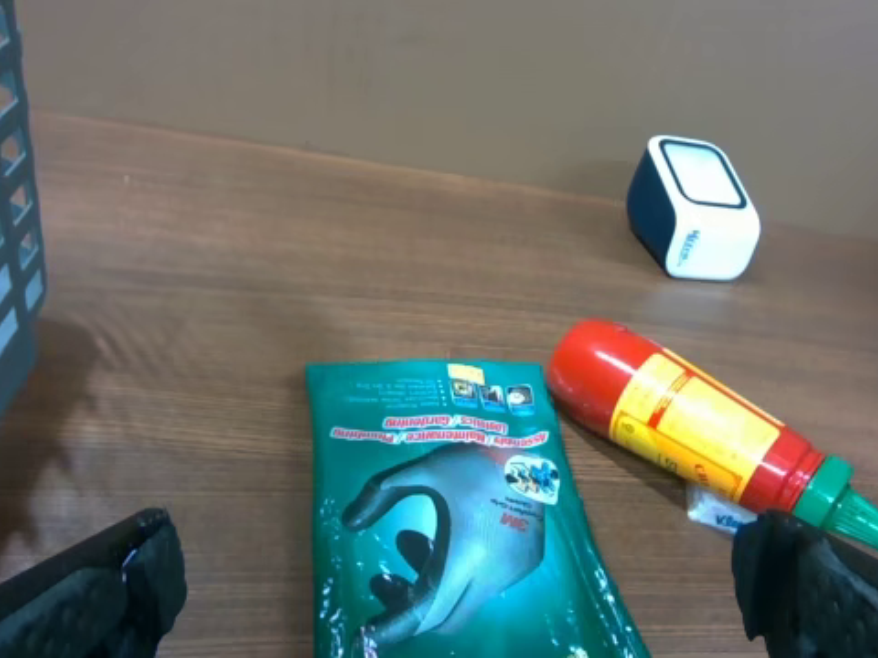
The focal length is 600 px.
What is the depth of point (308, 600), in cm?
24.1
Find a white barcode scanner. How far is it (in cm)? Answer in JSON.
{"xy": [688, 203], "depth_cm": 51.0}
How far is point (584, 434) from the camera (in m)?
0.350
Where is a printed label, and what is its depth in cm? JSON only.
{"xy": [683, 423], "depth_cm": 29.7}
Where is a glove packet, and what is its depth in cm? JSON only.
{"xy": [460, 573], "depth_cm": 24.4}
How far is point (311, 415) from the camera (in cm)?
30.2
